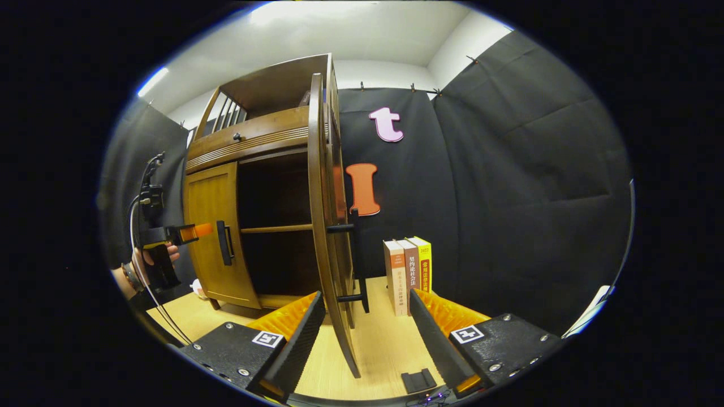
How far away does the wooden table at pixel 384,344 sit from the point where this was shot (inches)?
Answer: 14 in.
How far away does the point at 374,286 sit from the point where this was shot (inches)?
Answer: 31 in.
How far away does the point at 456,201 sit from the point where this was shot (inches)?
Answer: 40 in.
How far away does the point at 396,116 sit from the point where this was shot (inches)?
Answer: 41 in.
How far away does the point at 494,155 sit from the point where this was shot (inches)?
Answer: 29 in.
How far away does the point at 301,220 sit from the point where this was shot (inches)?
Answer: 31 in.
